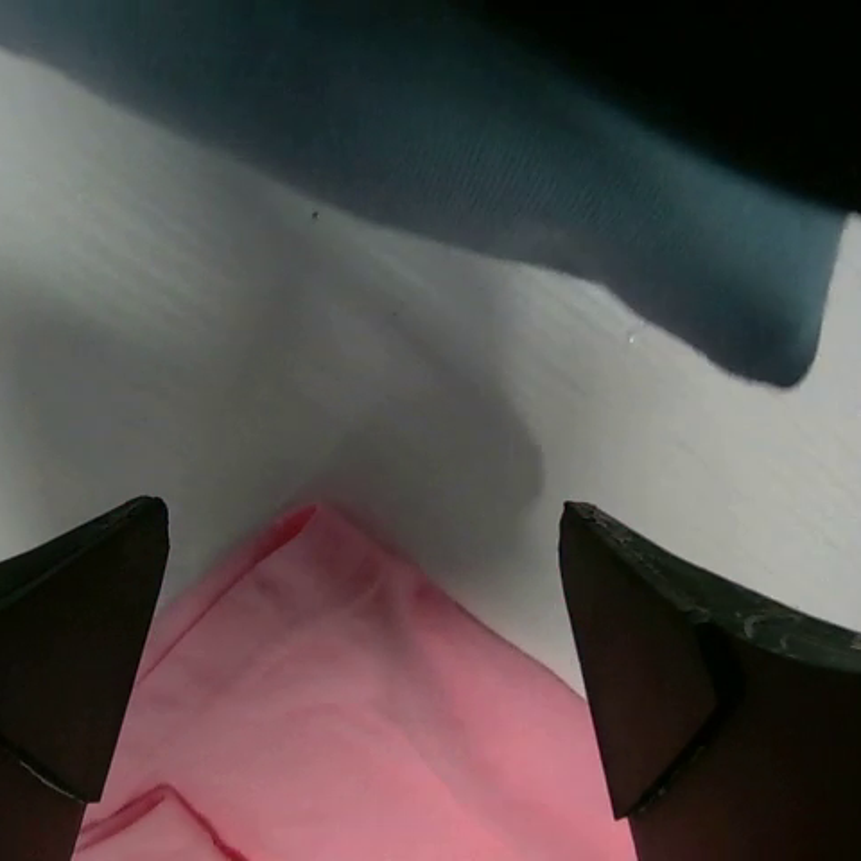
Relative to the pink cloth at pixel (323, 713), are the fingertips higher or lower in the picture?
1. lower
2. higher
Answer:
2. higher
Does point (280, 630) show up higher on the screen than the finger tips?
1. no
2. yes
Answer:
1. no
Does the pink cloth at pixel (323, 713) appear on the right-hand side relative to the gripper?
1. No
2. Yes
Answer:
1. No
